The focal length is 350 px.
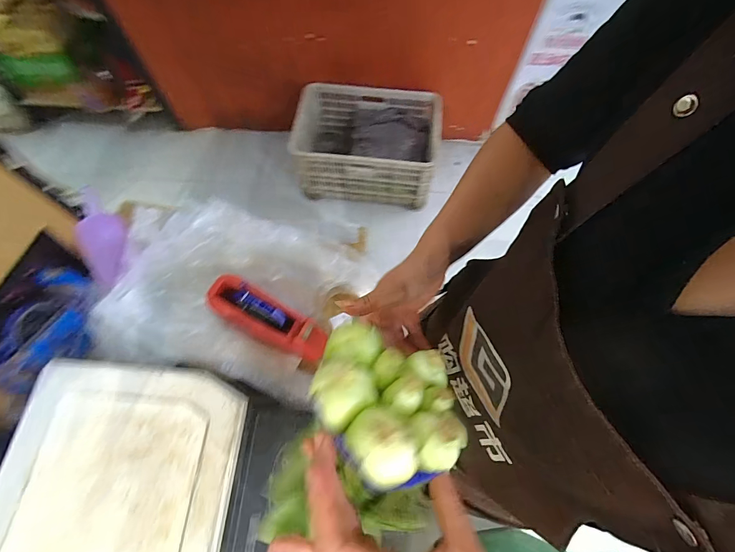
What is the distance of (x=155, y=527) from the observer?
1.313 feet

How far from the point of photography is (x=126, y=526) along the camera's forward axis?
0.40 meters

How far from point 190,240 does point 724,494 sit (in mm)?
787

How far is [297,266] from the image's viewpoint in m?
0.69

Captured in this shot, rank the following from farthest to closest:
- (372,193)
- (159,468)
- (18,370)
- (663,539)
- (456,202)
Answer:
(372,193)
(18,370)
(159,468)
(456,202)
(663,539)

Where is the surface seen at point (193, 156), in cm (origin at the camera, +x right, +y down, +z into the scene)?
(-87.5, -60.2, 176.2)

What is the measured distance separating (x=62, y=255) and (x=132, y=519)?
1.507ft

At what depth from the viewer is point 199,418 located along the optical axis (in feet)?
1.46

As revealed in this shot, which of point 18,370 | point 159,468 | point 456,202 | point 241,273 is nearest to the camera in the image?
point 456,202

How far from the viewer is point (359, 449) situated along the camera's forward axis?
202 millimetres

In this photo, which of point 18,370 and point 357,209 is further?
point 357,209

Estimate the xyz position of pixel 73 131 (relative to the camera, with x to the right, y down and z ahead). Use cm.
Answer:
(-151.4, -74.5, 180.4)

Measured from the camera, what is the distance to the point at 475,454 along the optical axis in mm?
444

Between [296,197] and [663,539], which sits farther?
[296,197]

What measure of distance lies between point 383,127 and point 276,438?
56.96 inches

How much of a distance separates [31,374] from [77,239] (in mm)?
246

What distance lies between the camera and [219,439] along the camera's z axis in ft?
1.44

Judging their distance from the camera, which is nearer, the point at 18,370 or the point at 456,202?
the point at 456,202

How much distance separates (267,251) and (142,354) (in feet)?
0.92

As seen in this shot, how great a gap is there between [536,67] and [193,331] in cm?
171.0

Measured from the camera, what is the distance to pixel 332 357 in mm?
252

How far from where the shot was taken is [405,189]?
1.57 metres

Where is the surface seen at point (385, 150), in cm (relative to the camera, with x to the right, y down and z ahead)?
(8.6, -58.6, 163.1)
